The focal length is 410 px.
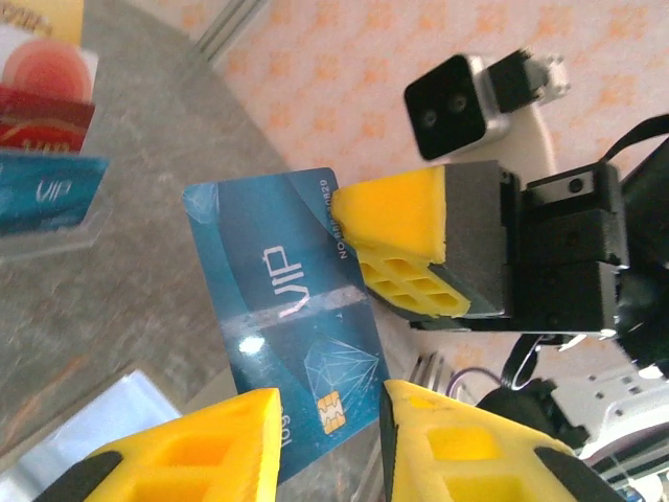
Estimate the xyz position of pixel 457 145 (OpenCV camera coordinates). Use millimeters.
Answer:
(62, -51, 198)

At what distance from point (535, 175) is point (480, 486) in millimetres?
166

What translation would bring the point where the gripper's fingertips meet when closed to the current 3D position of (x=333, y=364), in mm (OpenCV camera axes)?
(0, 0, 34)

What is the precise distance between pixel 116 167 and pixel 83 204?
0.098 metres

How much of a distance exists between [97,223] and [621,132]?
0.697m

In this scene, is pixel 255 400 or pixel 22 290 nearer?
pixel 255 400

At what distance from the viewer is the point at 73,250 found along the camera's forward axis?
10.49 inches

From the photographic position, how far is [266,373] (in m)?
0.115

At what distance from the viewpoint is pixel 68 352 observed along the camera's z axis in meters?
0.222

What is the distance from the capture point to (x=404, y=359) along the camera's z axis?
1.982 ft

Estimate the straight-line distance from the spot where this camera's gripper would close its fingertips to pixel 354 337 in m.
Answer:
0.042

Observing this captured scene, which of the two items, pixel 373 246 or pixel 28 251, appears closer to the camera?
pixel 373 246

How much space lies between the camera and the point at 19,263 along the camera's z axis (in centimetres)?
23.2

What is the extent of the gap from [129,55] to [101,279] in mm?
376

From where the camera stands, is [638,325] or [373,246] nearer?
[373,246]

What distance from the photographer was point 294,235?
12.6 cm

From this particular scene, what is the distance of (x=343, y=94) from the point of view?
0.744 metres

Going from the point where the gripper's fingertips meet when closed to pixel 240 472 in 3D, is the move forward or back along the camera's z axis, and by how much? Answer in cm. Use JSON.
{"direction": "back", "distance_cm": 3.4}

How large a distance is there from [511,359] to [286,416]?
0.137 metres

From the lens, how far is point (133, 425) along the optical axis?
21.8 centimetres

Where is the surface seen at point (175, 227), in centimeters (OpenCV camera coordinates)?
(-13.8, -2.2, 36.7)

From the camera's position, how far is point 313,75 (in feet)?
2.492

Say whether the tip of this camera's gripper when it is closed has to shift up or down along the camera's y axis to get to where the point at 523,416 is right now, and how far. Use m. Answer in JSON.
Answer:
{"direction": "down", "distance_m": 0.112}

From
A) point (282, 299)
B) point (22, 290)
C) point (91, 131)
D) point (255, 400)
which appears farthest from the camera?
point (91, 131)

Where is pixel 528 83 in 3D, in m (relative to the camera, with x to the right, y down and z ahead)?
(0.087, -0.073, 0.177)

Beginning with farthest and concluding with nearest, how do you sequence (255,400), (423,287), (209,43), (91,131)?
(209,43) → (91,131) → (423,287) → (255,400)

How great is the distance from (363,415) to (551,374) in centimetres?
65.3
